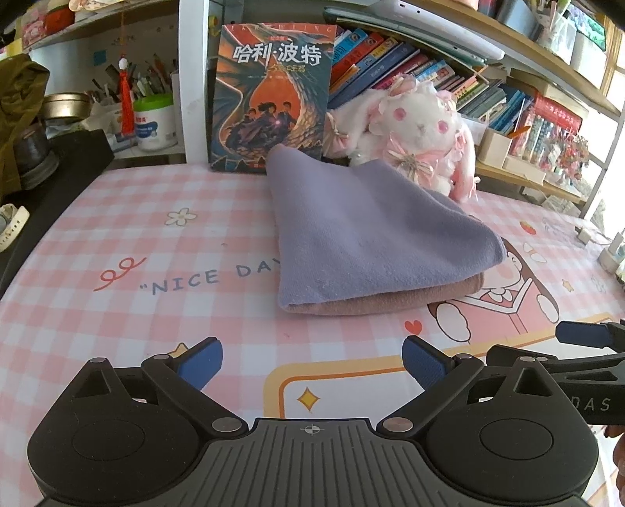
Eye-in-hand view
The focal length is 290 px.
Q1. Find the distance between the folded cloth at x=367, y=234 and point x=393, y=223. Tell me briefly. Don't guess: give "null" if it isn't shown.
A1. ~0.039 meters

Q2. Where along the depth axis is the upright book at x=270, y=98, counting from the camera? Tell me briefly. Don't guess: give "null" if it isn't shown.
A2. 0.341 meters from the camera.

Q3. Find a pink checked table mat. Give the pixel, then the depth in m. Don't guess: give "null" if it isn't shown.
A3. x=156, y=242, 0.279 meters

